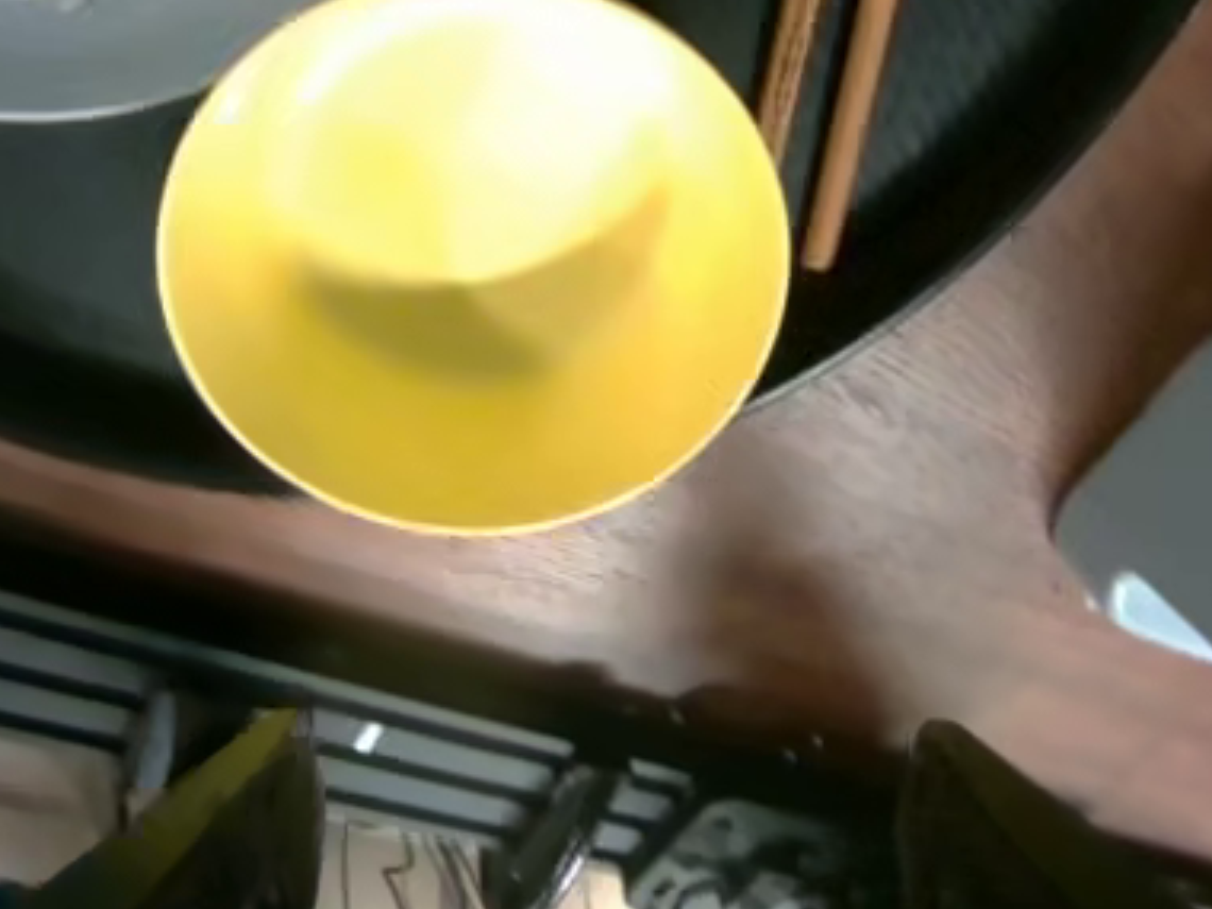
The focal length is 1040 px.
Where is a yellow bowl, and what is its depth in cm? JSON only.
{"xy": [476, 250], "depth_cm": 24.5}
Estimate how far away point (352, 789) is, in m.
0.326
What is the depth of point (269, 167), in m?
0.219
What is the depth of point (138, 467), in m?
0.249
